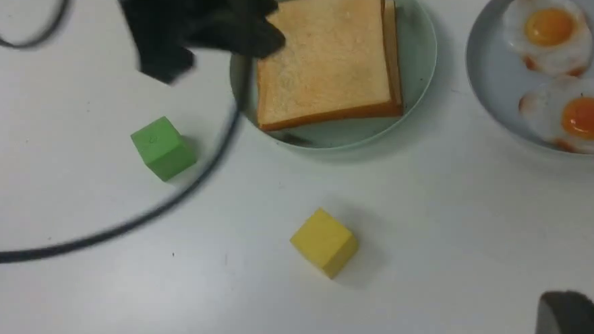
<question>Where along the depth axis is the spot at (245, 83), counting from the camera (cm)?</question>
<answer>The range from the camera to the spot at (245, 83) is 57.1 centimeters.</answer>
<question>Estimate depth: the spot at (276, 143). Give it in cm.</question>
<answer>The camera is separated from the spot at (276, 143) by 54.3 centimeters.</answer>
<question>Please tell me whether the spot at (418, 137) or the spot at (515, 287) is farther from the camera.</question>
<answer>Comparing the spot at (515, 287) and the spot at (418, 137), the more distant object is the spot at (418, 137).</answer>
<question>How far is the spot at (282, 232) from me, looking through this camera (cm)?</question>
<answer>The camera sees the spot at (282, 232) at a depth of 50.4 centimeters.</answer>
